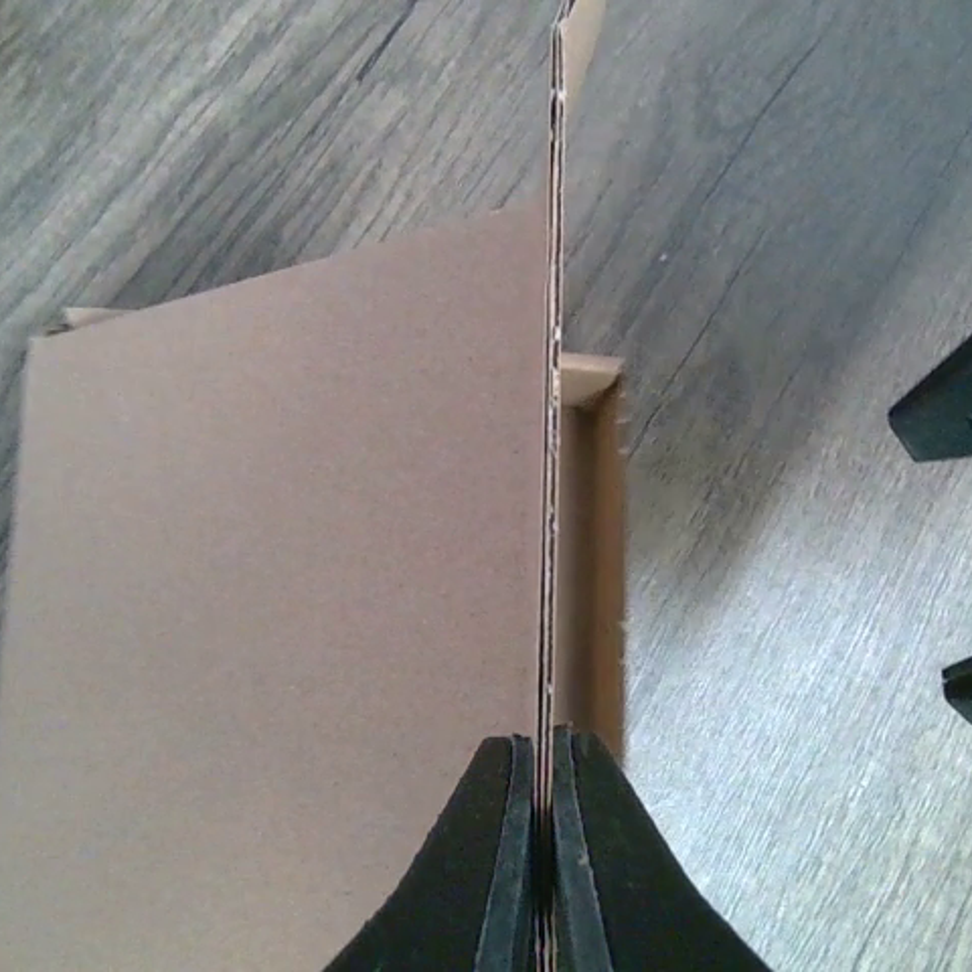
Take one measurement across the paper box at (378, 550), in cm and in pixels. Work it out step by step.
True span ≈ 15.3 cm
Endpoints: (13, 550), (620, 550)
Span in the image = 620 − 13 = 607 px
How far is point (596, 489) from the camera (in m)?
0.224
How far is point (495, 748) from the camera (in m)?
0.088
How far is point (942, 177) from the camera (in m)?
0.257
